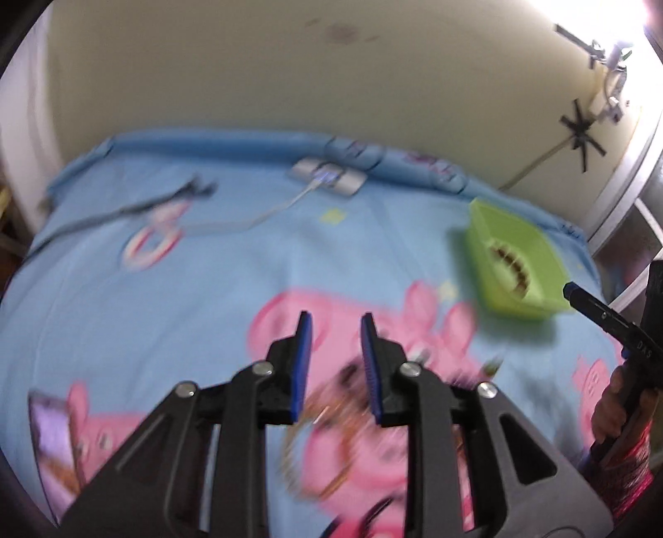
Q: the depth at point (201, 174)?
A: 291mm
Q: Quick one: depth of point (473, 327)?
A: 231mm
Q: Which is the more distant of point (191, 202) and point (419, 224)?
A: point (419, 224)
